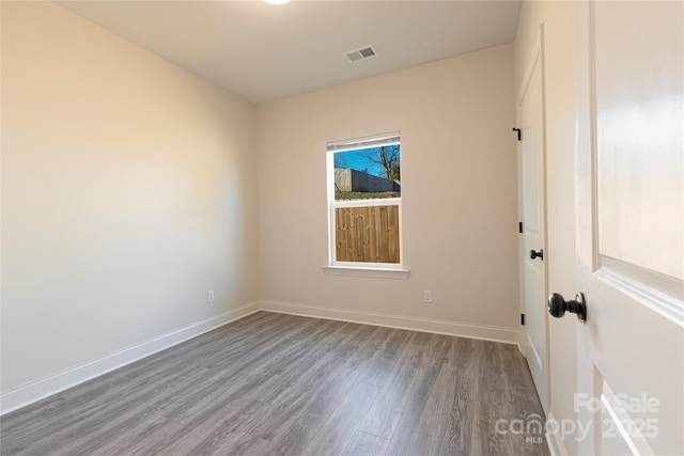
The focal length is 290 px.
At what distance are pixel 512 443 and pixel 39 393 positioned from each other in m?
2.98

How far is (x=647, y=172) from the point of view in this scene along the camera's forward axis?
0.41 meters

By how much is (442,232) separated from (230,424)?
2382 millimetres

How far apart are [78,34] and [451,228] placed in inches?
139

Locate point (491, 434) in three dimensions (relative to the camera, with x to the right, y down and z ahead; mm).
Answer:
(804, 1112, 1571)

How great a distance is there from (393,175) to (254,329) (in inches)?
91.3

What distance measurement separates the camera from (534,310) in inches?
77.4

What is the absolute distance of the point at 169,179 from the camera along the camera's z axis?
2.87m

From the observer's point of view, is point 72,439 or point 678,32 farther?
point 72,439

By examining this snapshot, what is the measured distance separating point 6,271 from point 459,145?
3641 mm

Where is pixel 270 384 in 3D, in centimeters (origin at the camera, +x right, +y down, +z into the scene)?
(-51, 114, 211)

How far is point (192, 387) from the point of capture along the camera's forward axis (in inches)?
82.8

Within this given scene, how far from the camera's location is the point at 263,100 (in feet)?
12.6

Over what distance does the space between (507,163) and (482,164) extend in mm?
205

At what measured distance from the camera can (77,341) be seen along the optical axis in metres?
2.21

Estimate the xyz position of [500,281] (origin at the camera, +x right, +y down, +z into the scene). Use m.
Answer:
(1.49, 0.50, 2.74)

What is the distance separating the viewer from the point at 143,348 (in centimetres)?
262

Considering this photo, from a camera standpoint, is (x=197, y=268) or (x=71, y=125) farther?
(x=197, y=268)

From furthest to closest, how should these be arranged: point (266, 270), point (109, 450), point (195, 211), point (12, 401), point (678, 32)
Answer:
point (266, 270) → point (195, 211) → point (12, 401) → point (109, 450) → point (678, 32)

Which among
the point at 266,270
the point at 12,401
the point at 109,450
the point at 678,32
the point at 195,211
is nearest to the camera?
the point at 678,32

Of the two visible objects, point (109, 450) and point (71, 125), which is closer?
point (109, 450)

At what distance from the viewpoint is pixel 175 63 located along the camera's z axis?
2.94 metres

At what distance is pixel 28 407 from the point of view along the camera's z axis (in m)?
1.89
